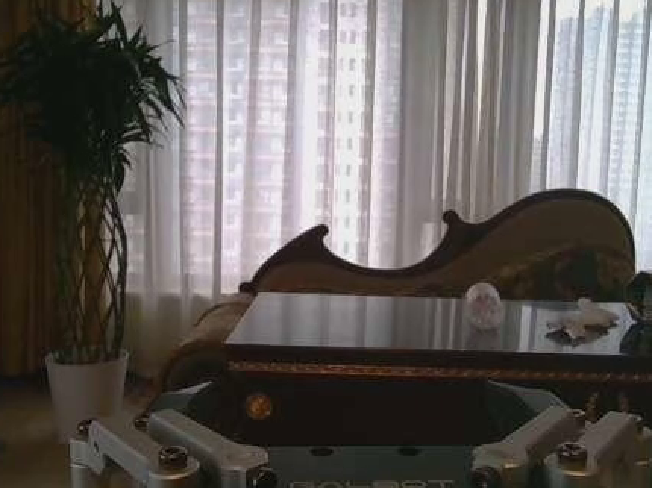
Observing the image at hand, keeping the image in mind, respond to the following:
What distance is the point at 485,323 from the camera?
3.416 ft

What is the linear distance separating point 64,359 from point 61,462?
0.413 m

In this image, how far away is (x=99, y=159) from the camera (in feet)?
7.645

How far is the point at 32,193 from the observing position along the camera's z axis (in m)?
2.903

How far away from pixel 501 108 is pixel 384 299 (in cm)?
214.6

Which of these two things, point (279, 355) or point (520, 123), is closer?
point (279, 355)

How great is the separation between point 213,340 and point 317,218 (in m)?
1.462

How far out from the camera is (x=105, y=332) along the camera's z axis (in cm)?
239.8

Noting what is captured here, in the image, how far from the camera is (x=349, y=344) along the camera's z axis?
923 mm

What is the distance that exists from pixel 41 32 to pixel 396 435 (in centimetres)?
214.4

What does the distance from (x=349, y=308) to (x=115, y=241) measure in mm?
1593

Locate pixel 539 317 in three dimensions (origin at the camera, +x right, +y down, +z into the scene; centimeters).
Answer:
(41.6, 14.4, 116.8)

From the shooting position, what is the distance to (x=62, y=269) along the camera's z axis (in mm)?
2349

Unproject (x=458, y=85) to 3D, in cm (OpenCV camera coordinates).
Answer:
(67.6, -80.8, 307.8)

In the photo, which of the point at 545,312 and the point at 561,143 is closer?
the point at 545,312

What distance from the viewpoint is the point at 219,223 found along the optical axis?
3.088 m

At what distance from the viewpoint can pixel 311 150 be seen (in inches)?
121.26

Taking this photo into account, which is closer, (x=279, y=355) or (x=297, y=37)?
(x=279, y=355)

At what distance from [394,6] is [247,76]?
81.8cm

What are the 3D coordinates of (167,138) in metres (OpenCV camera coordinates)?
(-0.814, -0.539, 3.069)

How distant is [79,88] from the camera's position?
2223mm
